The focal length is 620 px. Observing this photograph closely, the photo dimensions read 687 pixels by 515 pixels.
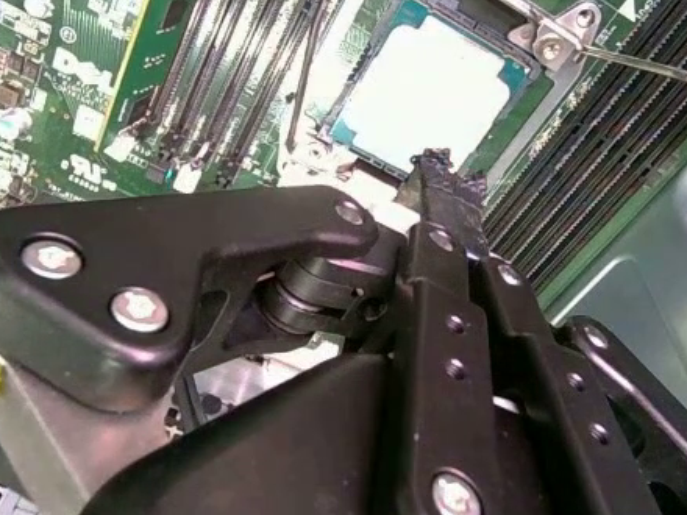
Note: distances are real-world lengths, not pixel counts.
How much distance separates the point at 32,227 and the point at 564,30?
0.16m

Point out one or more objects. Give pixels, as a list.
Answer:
- rod [670,69]

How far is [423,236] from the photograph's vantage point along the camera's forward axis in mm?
118

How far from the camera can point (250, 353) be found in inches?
4.23

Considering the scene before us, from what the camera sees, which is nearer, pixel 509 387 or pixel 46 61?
pixel 509 387

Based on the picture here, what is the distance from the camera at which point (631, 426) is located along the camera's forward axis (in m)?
0.10

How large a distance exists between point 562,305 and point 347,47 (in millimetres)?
130

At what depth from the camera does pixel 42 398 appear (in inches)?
2.71

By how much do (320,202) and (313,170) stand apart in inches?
4.29

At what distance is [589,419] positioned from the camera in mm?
84

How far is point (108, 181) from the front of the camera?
0.772 ft

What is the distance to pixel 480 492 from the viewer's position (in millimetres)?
64

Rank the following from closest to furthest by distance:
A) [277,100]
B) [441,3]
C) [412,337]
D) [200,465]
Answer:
1. [200,465]
2. [412,337]
3. [441,3]
4. [277,100]

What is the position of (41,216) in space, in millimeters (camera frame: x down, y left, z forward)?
(-5, 37, 77)

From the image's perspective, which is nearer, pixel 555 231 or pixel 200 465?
pixel 200 465

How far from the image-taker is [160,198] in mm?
92

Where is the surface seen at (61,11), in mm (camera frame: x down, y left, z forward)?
(-78, 89, 199)

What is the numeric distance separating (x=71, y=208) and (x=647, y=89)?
0.18 m
